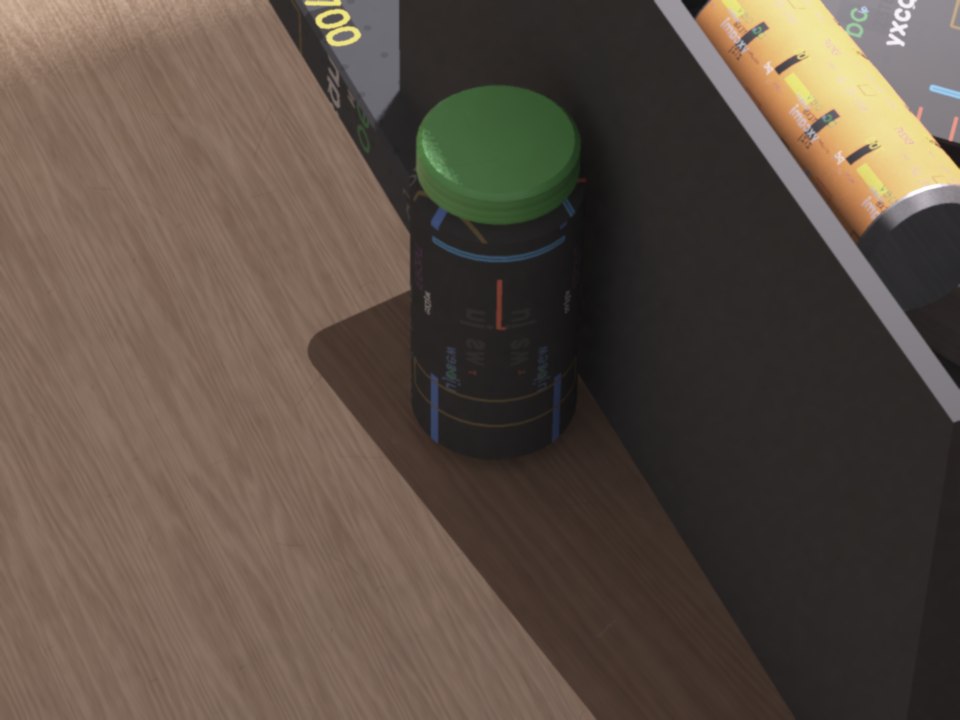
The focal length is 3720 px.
the jar at (496, 271) depth: 1.26m
depth to the spot at pixel (773, 495): 1.22m
real distance the spot at pixel (822, 604) to the jar at (496, 271): 0.16m
range the spot at pixel (32, 622) to the spot at pixel (773, 495): 1.26m
